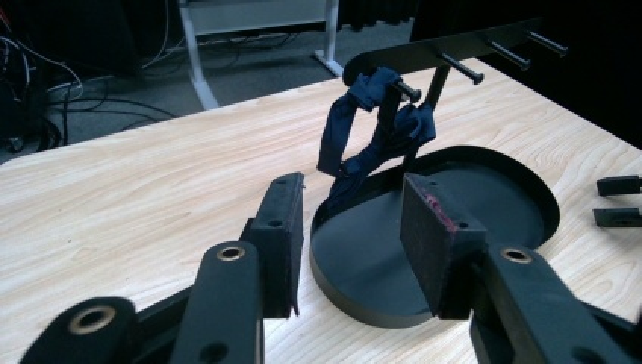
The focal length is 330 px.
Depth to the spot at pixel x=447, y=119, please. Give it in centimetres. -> 52 cm
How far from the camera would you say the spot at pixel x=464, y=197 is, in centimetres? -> 40 cm
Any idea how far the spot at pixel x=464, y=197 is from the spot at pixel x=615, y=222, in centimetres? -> 16 cm
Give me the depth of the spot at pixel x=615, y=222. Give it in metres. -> 0.37 m
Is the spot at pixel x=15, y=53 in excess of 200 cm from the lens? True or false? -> false
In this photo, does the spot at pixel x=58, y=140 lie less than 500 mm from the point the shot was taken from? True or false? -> false
